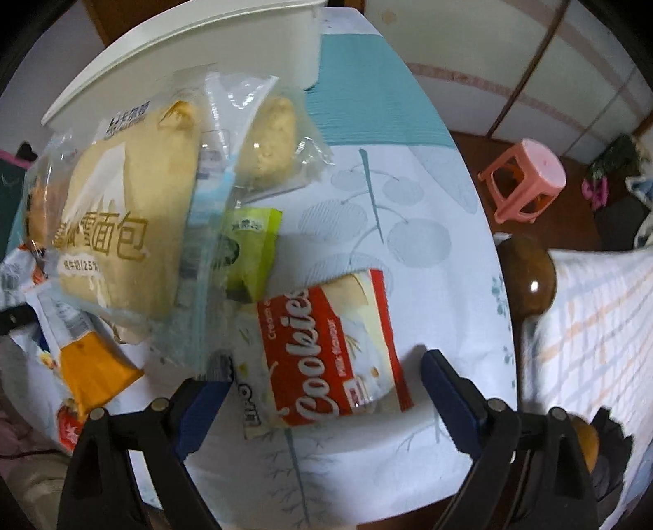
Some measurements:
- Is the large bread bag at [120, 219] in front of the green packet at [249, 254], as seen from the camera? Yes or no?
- Yes.
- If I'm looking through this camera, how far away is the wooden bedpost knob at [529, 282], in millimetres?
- 222 mm.
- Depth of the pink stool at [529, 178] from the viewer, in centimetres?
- 64.1 cm.
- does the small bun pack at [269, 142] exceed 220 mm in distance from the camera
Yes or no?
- No.
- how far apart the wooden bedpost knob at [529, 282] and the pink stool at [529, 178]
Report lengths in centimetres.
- 72.4 cm.
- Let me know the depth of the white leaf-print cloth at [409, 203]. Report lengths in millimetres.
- 136 mm.
